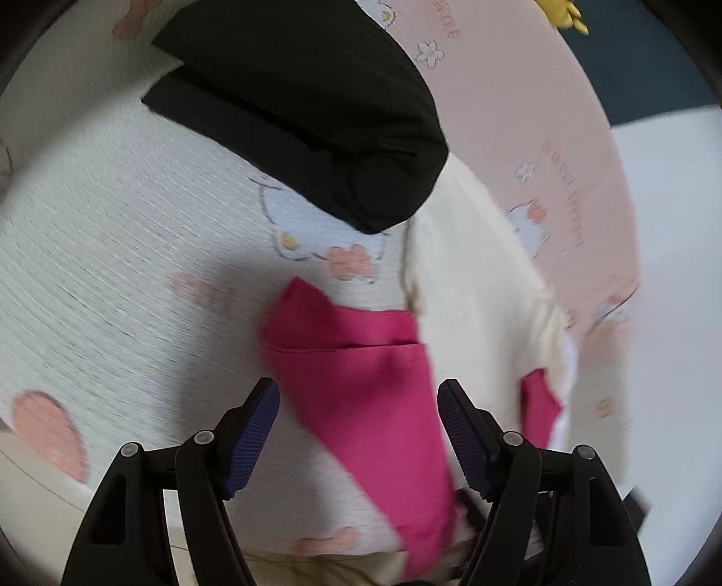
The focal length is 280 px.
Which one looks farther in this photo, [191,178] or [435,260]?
[435,260]

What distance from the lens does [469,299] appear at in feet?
1.108

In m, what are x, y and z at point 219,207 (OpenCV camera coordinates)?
(-0.092, -0.065, 0.159)

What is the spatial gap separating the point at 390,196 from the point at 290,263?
89 mm

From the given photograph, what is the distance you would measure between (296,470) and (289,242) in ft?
0.492

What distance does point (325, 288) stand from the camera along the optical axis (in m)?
0.197

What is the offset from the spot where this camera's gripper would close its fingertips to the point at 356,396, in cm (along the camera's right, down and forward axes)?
(-0.1, 2.4, 4.4)

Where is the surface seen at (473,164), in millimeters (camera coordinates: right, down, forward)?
(223, -276, 456)

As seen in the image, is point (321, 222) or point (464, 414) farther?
point (321, 222)

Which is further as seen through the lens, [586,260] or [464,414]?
[586,260]

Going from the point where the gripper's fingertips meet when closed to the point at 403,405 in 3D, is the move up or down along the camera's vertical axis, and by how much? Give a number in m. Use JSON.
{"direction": "down", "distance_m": 0.040}

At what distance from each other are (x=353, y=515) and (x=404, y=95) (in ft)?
0.938

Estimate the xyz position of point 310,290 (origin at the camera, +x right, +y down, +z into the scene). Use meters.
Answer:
(-0.032, -0.011, 0.185)

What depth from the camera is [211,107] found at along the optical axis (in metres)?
0.142

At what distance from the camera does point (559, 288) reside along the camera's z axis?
0.682 metres

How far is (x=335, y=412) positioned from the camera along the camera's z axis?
16.4 cm

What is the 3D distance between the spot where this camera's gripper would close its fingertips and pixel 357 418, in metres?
0.057

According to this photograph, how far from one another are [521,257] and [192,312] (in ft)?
2.196

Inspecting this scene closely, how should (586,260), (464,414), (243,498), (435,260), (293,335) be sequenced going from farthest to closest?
(586,260) > (435,260) > (293,335) > (243,498) > (464,414)

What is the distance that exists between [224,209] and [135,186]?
6.7 centimetres

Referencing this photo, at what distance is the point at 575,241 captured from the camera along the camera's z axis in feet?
1.810

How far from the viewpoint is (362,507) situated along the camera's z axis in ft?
0.521

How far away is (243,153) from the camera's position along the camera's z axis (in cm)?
17.6

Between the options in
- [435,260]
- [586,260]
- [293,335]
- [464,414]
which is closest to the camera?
[464,414]

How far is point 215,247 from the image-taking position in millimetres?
151

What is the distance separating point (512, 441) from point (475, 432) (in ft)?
0.042

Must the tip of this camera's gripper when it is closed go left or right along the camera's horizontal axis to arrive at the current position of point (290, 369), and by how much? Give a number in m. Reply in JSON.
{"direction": "left", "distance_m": 0.039}
